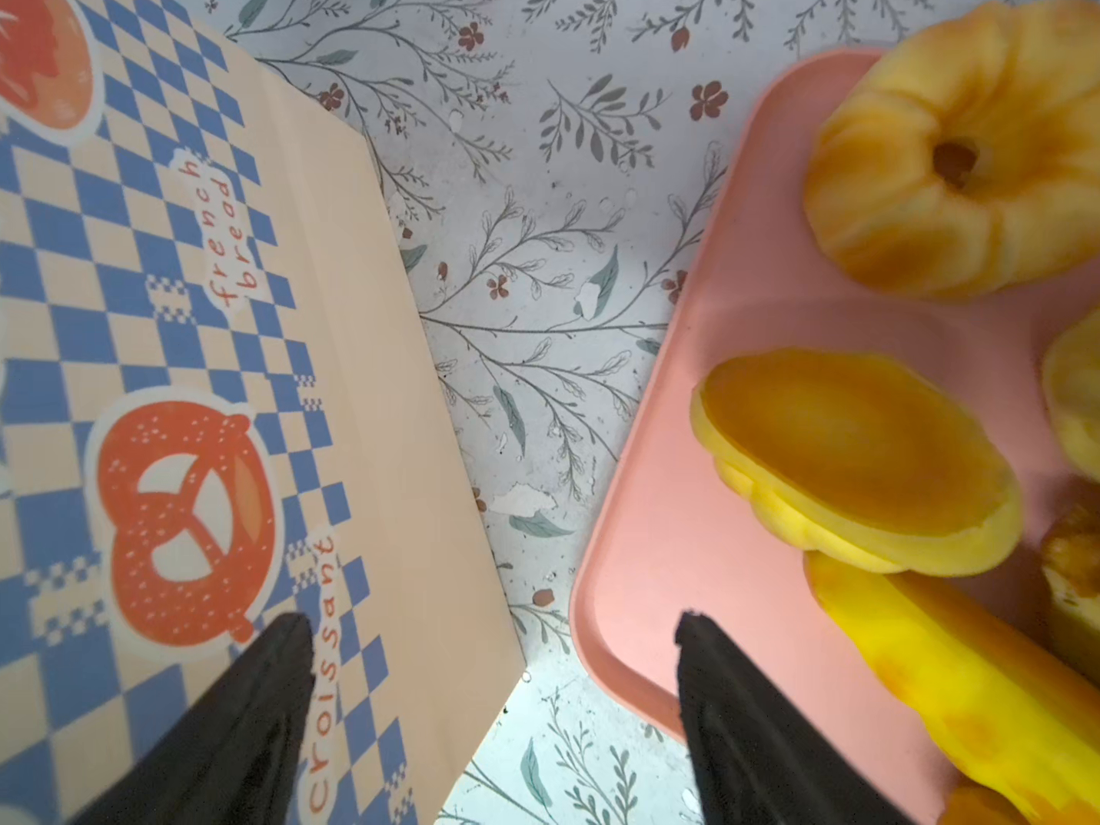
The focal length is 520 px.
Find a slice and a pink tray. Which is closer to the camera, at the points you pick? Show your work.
Slice: at (866, 467), depth ≈ 15.5 cm
Pink tray: at (682, 550), depth ≈ 22.3 cm
Compare the depths: 15.5 < 22.3
Closer to the camera: slice
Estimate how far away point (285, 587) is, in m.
0.14
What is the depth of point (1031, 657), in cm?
15.6
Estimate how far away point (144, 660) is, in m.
0.10
